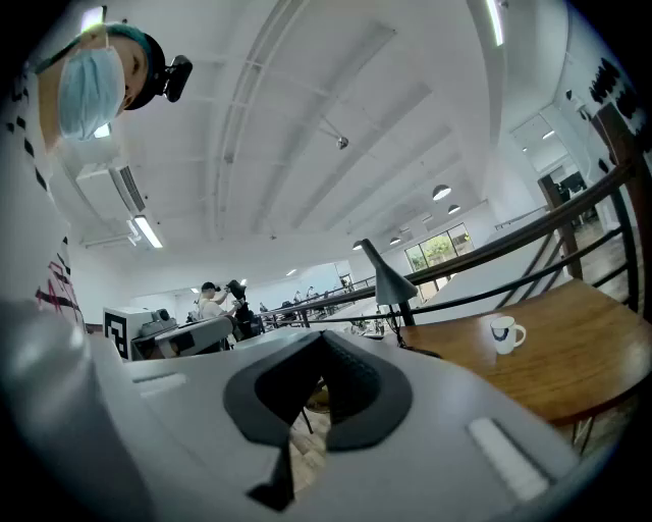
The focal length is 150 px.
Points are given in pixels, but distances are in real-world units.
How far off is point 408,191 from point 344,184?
2.695 metres

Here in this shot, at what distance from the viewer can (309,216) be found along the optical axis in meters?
5.562

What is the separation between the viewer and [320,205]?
5.169m

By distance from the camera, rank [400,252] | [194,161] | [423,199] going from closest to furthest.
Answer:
[194,161] → [423,199] → [400,252]

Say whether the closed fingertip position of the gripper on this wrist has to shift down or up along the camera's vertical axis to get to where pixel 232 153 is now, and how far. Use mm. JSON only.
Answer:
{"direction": "up", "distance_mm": 2214}

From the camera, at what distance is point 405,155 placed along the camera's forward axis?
3.705 meters

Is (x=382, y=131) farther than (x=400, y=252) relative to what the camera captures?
No

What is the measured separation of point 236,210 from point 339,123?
364.5 cm

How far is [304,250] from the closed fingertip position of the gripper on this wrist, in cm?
658.4

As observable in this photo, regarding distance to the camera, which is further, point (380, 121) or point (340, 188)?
point (340, 188)

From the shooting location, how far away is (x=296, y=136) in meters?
2.737

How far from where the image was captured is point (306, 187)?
4.285 m

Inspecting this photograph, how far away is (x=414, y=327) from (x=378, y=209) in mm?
5846

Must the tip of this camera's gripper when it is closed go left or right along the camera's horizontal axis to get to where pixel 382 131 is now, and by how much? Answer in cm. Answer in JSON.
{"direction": "right", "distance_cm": 146.8}

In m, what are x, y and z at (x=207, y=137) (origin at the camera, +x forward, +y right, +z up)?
(1.974, -2.104, 2.223)

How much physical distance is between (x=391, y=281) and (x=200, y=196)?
4.609m

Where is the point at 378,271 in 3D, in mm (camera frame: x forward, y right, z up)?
(604, 229, -55)

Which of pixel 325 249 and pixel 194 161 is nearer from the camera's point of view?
pixel 194 161

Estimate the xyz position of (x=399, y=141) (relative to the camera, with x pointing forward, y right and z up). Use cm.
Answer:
(324.3, 206.2, 311.1)

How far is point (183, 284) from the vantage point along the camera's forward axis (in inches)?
188.38

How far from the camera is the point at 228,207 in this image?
3964 mm

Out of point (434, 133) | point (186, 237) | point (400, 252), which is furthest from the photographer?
point (400, 252)

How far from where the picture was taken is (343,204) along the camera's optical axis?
5.423 m

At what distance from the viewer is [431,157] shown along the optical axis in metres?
3.748

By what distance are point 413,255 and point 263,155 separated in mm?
7482

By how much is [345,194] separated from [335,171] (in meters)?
1.051

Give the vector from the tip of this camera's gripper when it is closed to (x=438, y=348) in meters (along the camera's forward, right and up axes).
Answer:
(0.500, 0.600, -0.405)
